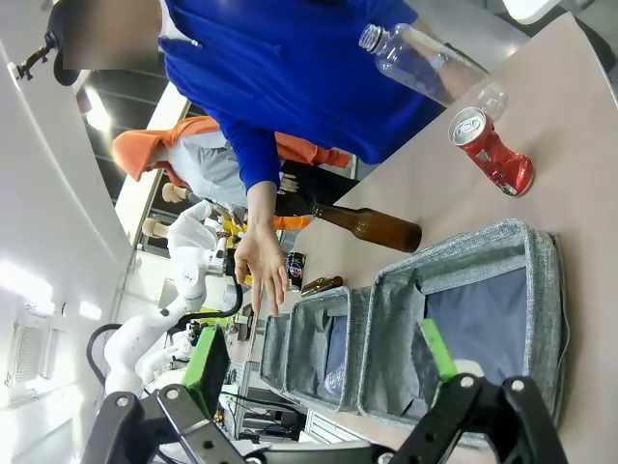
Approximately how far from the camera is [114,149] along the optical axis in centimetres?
130.8

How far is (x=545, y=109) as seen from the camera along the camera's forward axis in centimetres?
36.2

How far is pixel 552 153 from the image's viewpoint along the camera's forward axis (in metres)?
0.34

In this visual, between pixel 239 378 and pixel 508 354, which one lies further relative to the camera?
pixel 239 378

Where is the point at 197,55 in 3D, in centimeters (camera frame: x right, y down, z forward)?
(-22.8, -37.2, 61.9)

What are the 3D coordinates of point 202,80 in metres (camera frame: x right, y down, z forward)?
(-0.231, -0.339, 0.676)

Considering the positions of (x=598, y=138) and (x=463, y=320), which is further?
(x=463, y=320)

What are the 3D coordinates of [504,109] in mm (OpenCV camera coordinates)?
(289, -192, 440)

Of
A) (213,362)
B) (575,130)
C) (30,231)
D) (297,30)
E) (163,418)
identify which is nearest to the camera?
(163,418)

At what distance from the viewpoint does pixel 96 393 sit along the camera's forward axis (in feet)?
13.41

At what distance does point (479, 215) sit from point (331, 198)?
43.26 inches

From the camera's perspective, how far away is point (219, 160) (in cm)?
139.5

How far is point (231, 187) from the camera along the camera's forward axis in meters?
1.47

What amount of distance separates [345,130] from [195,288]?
65.2cm

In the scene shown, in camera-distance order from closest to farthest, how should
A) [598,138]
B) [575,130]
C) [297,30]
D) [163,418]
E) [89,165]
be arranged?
[163,418] → [598,138] → [575,130] → [297,30] → [89,165]

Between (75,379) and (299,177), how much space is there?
3943 millimetres

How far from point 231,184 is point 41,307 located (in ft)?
7.86

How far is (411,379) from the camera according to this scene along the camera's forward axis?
47.9cm

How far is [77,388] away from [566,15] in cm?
485.1

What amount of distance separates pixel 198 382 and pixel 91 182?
3.89 meters

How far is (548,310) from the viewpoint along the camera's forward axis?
0.26 meters

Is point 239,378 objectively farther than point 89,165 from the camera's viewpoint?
No

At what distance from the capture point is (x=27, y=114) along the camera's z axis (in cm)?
163.7
